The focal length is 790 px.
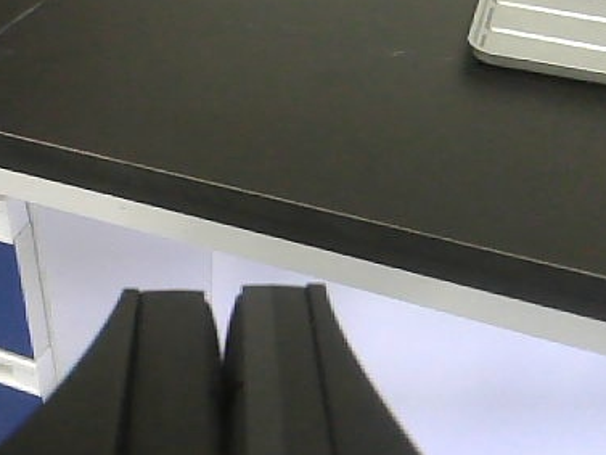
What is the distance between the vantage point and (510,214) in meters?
0.374

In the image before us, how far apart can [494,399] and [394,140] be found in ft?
1.613

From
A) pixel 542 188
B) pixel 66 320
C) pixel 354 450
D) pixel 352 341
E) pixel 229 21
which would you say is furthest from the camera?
pixel 352 341

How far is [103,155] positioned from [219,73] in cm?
10.1

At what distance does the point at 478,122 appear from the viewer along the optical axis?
43.0cm

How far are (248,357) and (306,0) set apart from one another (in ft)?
1.552

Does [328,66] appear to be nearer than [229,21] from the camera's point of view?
Yes

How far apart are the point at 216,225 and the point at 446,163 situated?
0.388 feet

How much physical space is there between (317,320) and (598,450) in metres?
0.861

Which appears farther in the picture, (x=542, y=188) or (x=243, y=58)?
(x=243, y=58)

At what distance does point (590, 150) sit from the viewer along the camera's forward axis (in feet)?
1.370

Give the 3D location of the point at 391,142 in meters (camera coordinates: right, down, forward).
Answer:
(0.046, -0.044, 0.412)

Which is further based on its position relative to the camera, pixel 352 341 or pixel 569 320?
pixel 352 341

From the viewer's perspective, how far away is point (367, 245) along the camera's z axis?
1.220 feet

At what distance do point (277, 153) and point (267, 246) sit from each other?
0.048 m

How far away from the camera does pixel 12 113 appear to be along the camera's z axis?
0.411 meters

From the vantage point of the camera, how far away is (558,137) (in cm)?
42.4

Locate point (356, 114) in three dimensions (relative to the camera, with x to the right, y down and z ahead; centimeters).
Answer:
(2.9, -6.1, 42.9)

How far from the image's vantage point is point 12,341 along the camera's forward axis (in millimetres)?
557

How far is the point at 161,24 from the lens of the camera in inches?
19.64

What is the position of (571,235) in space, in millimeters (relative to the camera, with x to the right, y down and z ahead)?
(117, 3, 366)

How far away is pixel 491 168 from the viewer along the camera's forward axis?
0.400 meters

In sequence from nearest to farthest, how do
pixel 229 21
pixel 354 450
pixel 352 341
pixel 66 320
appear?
1. pixel 354 450
2. pixel 229 21
3. pixel 66 320
4. pixel 352 341
